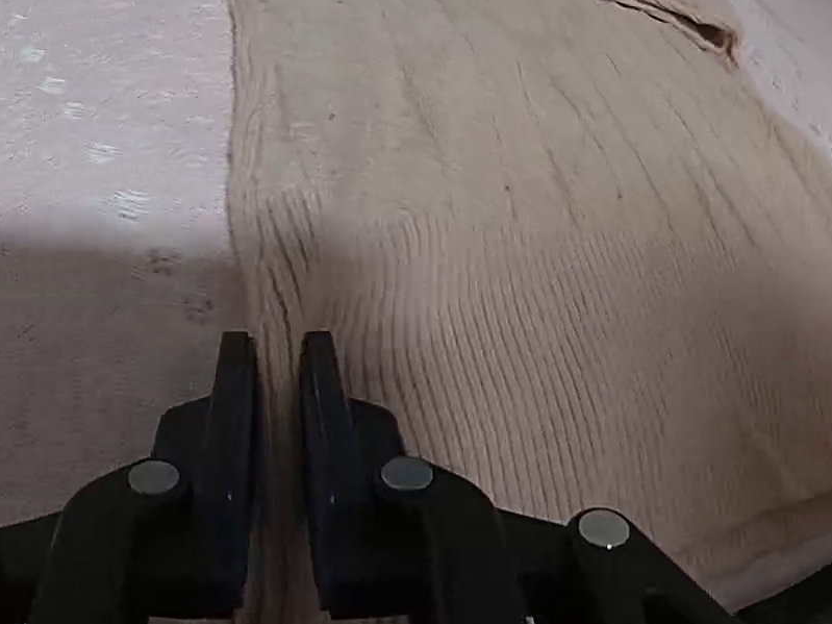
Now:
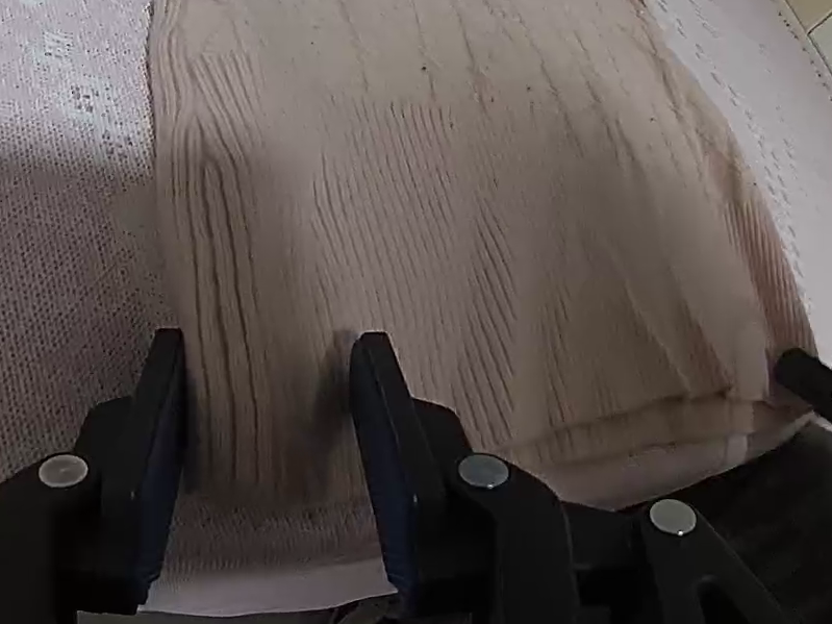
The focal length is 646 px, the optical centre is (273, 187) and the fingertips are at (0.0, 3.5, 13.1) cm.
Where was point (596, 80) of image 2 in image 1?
[697, 161]
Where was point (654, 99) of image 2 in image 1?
[762, 164]
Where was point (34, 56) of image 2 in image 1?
[108, 220]
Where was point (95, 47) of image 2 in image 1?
[171, 204]
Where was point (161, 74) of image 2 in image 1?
[242, 228]
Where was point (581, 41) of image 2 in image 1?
[680, 117]
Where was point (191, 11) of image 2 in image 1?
[266, 154]
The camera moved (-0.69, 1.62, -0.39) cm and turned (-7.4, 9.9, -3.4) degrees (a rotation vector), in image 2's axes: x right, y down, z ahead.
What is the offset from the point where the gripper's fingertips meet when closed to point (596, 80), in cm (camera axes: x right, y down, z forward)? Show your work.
Match in image 1: (697, 161)
Lens distortion: too large to triangulate
Depth by eye ~ 25.1 cm
Right of the camera ~ 13.9 cm
Down from the camera ~ -4.6 cm
Offset = (right, down, depth) - fingertips = (13.9, -4.6, 25.1) - (0.0, 3.5, 13.1) = (13.9, -8.1, 12.0) cm
Would closing now pinch that exact spot? no
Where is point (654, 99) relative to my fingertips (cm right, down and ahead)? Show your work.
Match in image 1: (762, 164)
Lens distortion: too large to triangulate
Depth by eye ~ 26.1 cm
Right of the camera ~ 17.8 cm
Down from the camera ~ -4.1 cm
Offset = (right, down, depth) - fingertips = (17.8, -4.1, 26.1) - (0.0, 3.5, 13.1) = (17.8, -7.6, 13.0) cm
Would closing now pinch that exact spot? no
